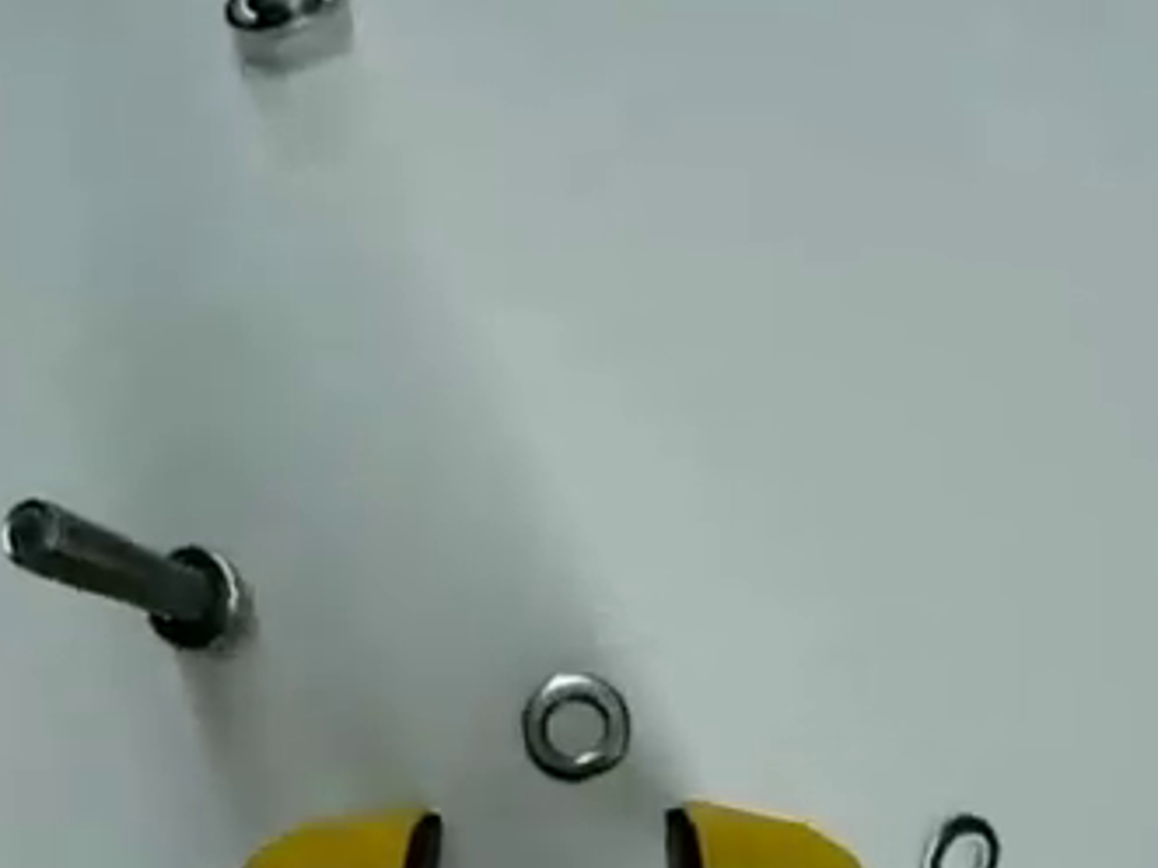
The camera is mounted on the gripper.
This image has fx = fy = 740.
1. From the camera's view, can you rule out the silver washer at column 575, row 687 being to the left of the dark steel washer at column 963, row 827?
no
2. If the dark steel washer at column 963, row 827 were exchanged with the silver washer at column 575, row 687, would the dark steel washer at column 963, row 827 have to travel rightward in the camera's view?
no
